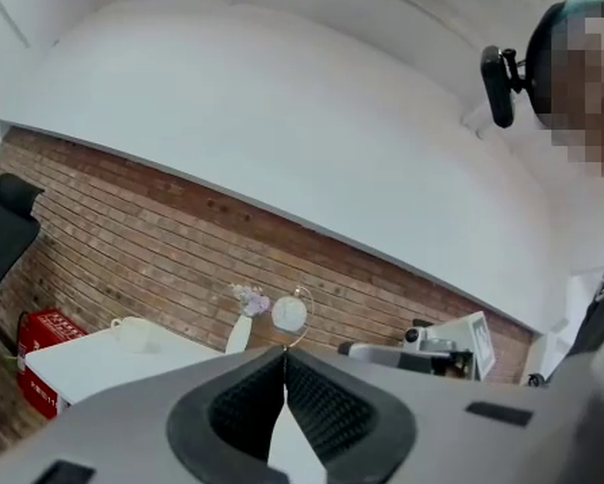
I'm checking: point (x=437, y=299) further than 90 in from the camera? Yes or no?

No.

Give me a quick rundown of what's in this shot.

A tilted wrist-camera view of a room with a brick and white wall, showing dark gripper fingers, a white table with a white mug, a vase of flowers, a red box, and a partly visible person with a blurred face wearing a dark headset.

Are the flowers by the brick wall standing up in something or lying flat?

They're standing upright in a white vase.

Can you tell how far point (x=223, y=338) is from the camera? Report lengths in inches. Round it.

33

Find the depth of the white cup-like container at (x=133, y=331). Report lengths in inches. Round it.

21

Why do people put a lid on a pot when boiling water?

The lid traps heat and steam, so the water boils faster.

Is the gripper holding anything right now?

No, it doesn't appear to be holding anything.

